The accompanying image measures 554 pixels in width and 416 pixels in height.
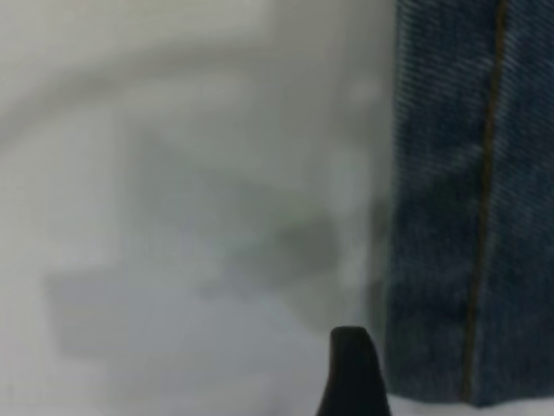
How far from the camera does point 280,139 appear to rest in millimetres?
122

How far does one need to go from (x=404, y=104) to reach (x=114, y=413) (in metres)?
0.093

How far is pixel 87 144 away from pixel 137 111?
0.47 inches

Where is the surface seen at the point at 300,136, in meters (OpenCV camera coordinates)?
(0.004, -0.014, 0.122)

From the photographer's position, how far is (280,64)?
4.63 inches

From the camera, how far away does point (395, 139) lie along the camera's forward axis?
122mm

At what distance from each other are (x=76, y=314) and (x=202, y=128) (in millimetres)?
49

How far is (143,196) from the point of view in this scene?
125 mm

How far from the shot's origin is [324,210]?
5.02 inches

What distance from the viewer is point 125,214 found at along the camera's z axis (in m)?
0.126

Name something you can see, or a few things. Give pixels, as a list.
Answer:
- hem [485,181]

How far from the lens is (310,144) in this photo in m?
0.123

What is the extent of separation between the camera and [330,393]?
9.7 centimetres

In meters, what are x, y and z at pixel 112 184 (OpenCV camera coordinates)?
(-0.033, -0.005, 0.124)
